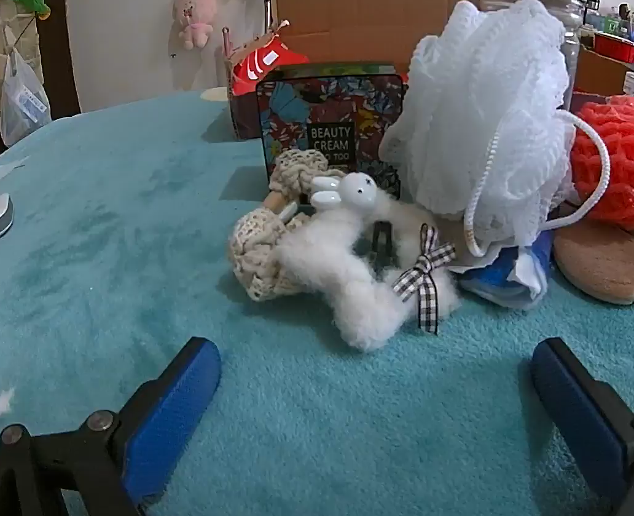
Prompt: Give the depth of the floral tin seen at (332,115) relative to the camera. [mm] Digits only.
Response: 166

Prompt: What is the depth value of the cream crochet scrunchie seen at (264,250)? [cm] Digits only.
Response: 13.1

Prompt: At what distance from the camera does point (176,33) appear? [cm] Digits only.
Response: 118.6

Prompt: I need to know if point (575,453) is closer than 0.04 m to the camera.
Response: no

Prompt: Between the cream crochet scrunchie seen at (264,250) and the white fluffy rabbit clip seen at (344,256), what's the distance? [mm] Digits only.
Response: 31

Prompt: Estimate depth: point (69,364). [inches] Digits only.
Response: 4.6

